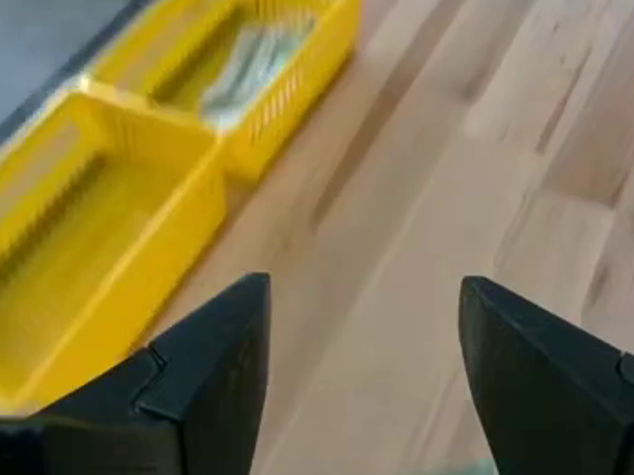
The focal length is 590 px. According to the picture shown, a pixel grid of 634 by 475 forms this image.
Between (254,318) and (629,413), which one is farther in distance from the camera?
(254,318)

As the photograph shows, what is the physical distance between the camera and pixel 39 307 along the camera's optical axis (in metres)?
0.317

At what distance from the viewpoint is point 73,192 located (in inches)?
13.48

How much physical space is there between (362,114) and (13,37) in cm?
202.8

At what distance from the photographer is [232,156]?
0.309 m

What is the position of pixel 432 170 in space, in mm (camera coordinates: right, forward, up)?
(63, 324, 37)

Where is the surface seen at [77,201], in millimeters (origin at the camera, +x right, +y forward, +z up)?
(-139, 345, 21)

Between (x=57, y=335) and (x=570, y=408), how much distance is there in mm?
287

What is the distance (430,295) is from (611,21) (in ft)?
0.725

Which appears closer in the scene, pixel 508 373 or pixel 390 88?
pixel 508 373

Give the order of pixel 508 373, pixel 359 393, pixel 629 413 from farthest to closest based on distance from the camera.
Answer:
pixel 359 393, pixel 508 373, pixel 629 413

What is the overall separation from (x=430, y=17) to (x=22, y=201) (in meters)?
0.278

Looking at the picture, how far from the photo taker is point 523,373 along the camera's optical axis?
0.269ft

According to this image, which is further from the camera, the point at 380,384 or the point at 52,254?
the point at 52,254

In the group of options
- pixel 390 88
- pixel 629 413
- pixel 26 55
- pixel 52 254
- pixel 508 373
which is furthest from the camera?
pixel 26 55

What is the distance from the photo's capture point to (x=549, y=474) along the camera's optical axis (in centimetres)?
7.7

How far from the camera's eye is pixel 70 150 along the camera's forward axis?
13.10 inches

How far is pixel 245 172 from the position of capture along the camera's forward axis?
328 millimetres

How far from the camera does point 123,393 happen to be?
0.211 feet

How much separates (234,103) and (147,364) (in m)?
0.308

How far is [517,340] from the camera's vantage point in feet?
0.272

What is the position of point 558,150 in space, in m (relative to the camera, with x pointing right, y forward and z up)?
(0.130, 0.315, 0.047)

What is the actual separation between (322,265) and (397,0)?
216mm
